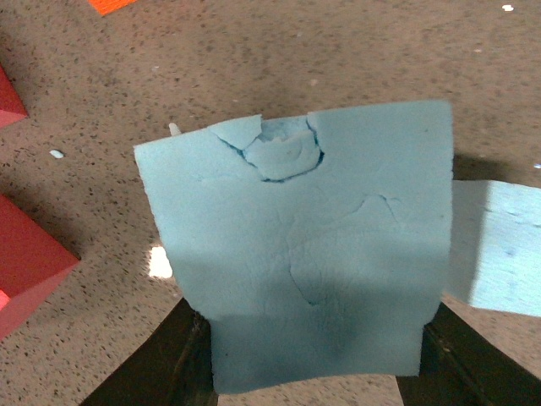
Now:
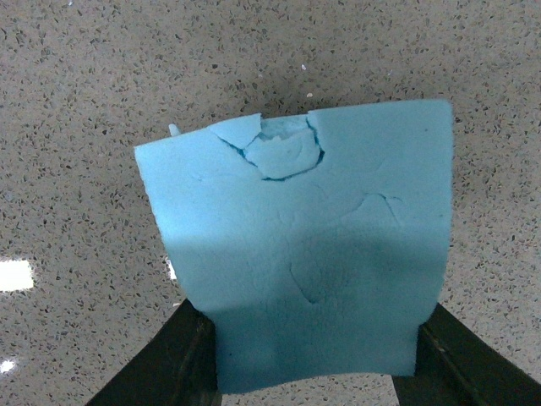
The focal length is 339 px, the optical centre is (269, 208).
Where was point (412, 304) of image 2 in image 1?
on the gripper
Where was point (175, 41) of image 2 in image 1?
[379, 87]
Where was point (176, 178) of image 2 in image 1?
moved
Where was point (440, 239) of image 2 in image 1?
moved
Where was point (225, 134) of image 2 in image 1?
moved
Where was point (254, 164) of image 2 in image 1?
moved
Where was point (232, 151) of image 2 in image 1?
moved
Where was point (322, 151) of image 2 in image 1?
moved
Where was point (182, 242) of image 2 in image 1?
moved
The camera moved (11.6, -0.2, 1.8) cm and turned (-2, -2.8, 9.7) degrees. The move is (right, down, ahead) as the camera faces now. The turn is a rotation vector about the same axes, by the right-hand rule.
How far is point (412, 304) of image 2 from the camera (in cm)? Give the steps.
Match in image 1: it moves with the camera, so can't triangulate
Depth by eye ≈ 7.6 cm
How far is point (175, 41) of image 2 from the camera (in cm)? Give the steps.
Match in image 1: (379, 87)
Lens distortion: small
Without the rotation = (379, 87) rotated by (2, 2.8, -9.7) degrees = (375, 53)
Disparity in x = 375 − 175 = 200 px
Pixels from centre = 375 − 269 = 106 px
Depth = (focal length × move right − pixels from centre × move ahead) ÷ disparity = (339 × 11.6 − 106 × 1.8) ÷ 200 = (3932.4 − 190.8) ÷ 200 = 3741.6 ÷ 200 = 18.7 cm
